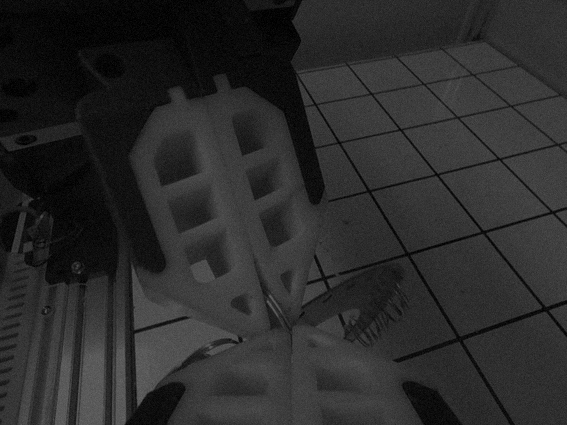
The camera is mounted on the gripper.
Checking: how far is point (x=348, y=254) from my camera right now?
I'd estimate 39.2 cm.

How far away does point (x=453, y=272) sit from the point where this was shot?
Depth: 37.6 cm.

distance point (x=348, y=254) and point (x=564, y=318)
It's about 21.9 cm.

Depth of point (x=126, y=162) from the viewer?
7.2 cm.

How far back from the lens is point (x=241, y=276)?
8.5 cm from the camera.

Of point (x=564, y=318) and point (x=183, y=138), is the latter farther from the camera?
No.

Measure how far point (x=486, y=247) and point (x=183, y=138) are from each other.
Somewhere around 40.8 cm.

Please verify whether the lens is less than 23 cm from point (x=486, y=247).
No.

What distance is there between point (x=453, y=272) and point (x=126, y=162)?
approx 38.0 cm

